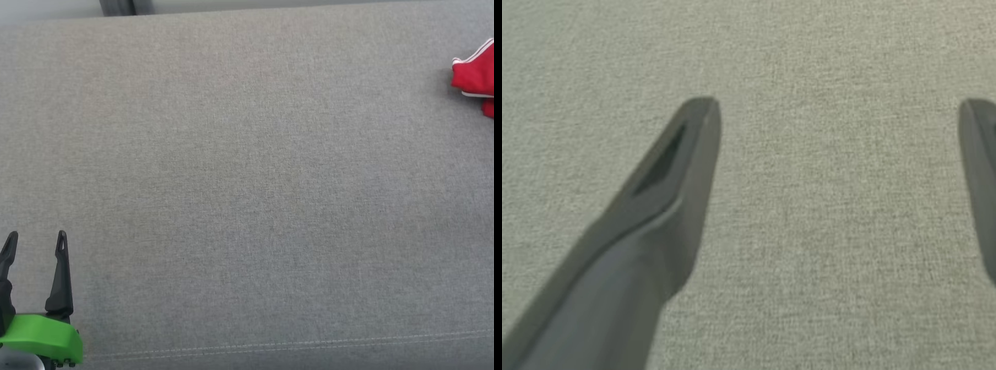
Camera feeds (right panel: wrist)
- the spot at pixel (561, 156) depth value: 28.5 cm
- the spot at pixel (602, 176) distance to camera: 26.9 cm
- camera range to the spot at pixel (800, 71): 27.4 cm
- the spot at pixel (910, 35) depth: 27.0 cm
